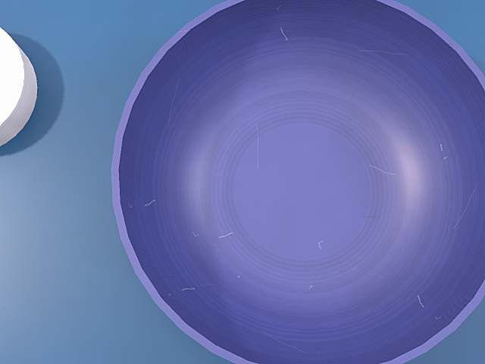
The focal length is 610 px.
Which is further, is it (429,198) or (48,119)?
(48,119)

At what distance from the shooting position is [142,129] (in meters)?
0.261

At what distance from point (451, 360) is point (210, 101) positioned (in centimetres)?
16.3

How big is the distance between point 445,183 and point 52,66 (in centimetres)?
19.8

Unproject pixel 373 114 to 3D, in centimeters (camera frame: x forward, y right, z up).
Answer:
(29.2, 6.3, 3.2)

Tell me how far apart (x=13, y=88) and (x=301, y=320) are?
0.169 meters

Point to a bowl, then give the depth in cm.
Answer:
(307, 181), 29.0 cm

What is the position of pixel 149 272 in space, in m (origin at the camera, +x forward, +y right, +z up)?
(0.241, -0.037, -0.036)

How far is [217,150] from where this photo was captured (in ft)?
0.955

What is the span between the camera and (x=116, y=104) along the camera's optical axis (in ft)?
0.987

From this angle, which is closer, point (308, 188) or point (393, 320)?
point (393, 320)

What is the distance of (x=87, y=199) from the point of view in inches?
11.49

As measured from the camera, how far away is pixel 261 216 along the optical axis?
11.29 inches

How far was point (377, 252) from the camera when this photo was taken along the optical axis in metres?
0.282

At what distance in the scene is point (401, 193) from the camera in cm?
28.7

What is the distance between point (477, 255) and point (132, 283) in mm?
153

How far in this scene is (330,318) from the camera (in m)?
0.266

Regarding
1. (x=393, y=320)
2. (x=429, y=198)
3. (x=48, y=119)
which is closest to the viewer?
(x=393, y=320)
